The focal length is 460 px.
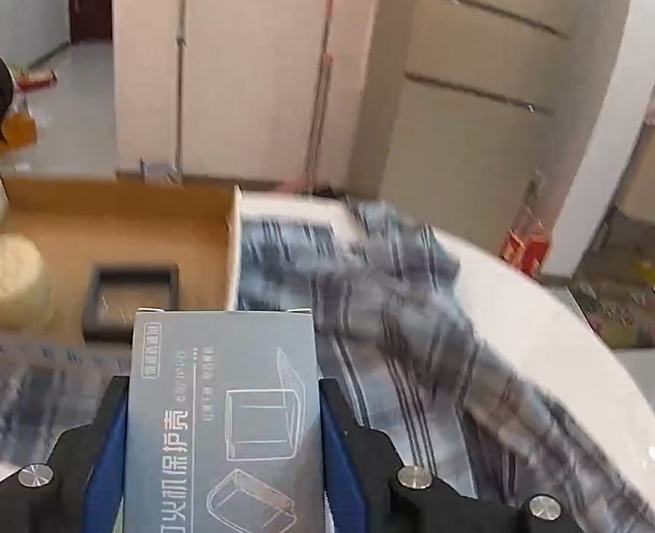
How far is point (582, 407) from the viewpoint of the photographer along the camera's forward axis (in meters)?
0.358

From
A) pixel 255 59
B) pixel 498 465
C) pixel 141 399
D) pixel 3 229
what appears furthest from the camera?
pixel 255 59

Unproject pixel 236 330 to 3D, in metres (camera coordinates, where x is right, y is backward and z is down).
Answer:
(-0.022, -0.111, 0.016)

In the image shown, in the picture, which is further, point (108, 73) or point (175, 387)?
point (108, 73)

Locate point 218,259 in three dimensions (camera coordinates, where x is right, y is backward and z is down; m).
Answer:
(-0.093, -0.386, -0.006)

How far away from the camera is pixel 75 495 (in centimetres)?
6.5

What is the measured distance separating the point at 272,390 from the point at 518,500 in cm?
23.9

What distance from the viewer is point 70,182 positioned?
0.368 m

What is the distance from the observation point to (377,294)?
346 mm

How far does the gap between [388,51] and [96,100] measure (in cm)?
199.2

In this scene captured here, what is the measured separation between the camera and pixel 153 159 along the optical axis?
1.722 m

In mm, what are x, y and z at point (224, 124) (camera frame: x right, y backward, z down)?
(-377, -1675, -545)

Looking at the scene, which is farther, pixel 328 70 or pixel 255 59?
pixel 255 59

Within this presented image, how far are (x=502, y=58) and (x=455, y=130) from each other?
0.266 metres

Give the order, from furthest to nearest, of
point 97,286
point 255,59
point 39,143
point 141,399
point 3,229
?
point 39,143 > point 255,59 > point 3,229 > point 97,286 > point 141,399

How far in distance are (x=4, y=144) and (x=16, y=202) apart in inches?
77.03

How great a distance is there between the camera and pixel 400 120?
1.262 meters

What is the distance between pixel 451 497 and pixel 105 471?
6.7cm

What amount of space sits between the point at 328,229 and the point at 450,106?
95.1 cm

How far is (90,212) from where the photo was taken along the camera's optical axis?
390 mm

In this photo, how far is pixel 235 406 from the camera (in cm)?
10.2

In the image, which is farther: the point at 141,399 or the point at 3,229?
the point at 3,229

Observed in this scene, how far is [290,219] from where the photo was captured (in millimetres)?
472
